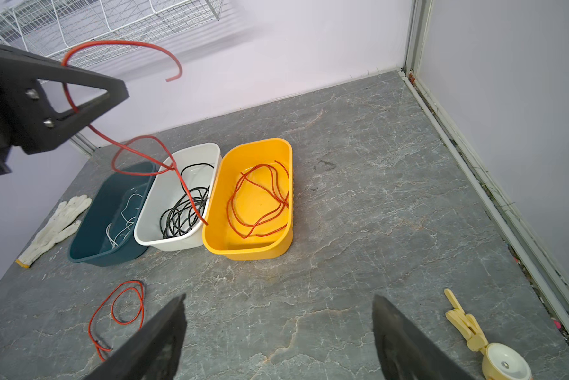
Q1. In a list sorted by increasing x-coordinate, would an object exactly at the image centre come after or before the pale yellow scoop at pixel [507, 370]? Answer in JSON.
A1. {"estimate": "before"}

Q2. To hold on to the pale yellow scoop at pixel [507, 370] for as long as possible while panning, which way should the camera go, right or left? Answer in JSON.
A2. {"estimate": "right"}

